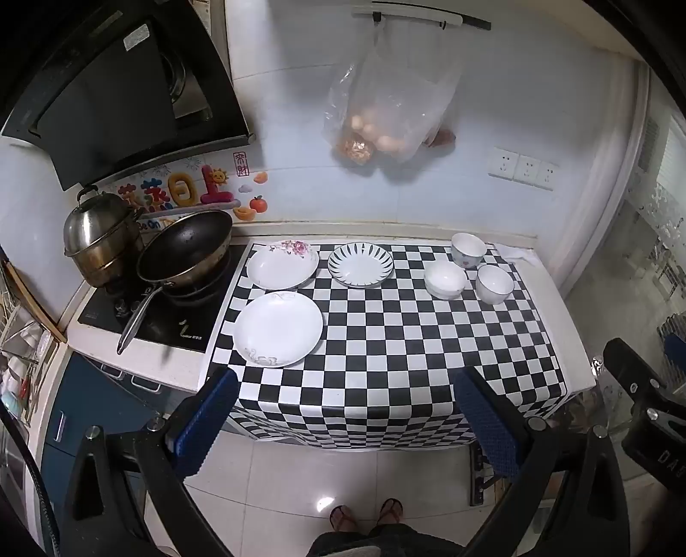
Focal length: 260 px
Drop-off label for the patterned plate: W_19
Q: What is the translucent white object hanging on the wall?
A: It is a plastic bag with some round items inside.
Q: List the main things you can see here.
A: There are plates, bowls, a checkered cloth, a wok, a metal pot, a stove, a range hood, a hanging bag and wall sockets.
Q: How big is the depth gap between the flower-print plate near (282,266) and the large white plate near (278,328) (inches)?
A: roughly 5.5 inches
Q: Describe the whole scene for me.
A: This is a kitchen seen from above, with a counter covered by a black and white checkered cloth holding plates and bowls. A wok and a metal pot sit on the stove to the left, below a dark range hood. Two gripper jaws with blue pads reach in from the bottom, and a person's feet show on the tiled floor.
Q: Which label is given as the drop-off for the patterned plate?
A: W_19
